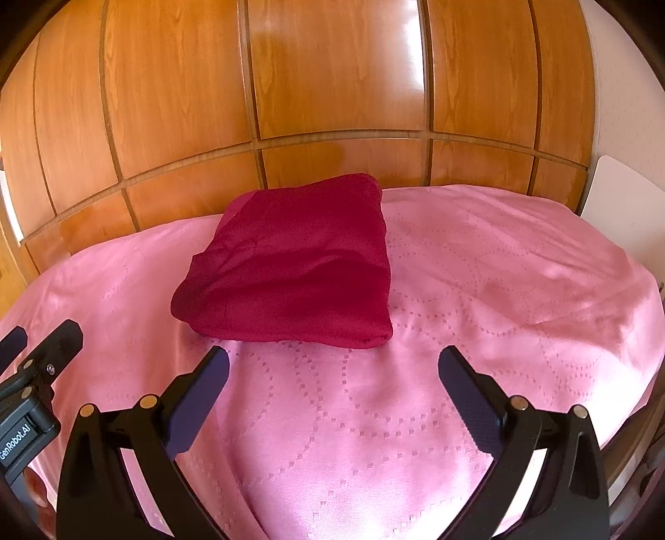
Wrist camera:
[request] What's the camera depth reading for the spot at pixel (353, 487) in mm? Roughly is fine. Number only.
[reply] 120
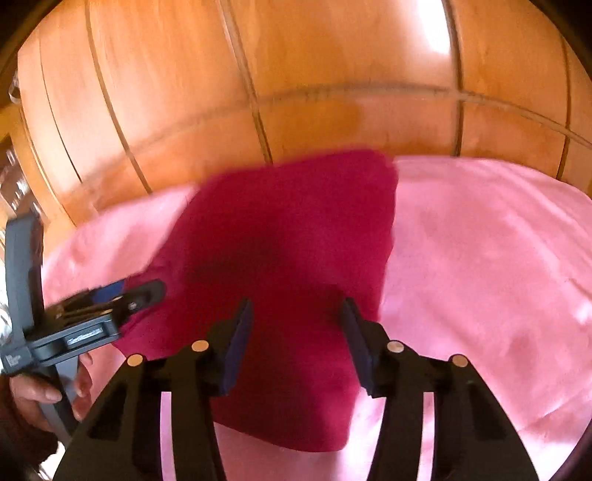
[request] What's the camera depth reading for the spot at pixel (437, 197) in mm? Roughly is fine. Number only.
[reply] 237
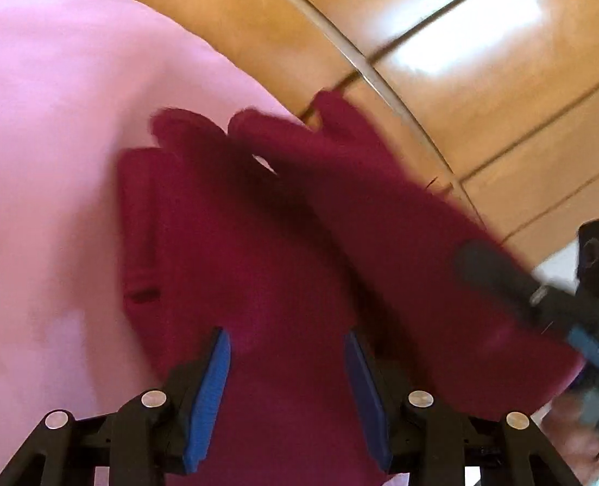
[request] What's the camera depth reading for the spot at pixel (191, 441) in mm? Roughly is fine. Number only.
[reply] 65
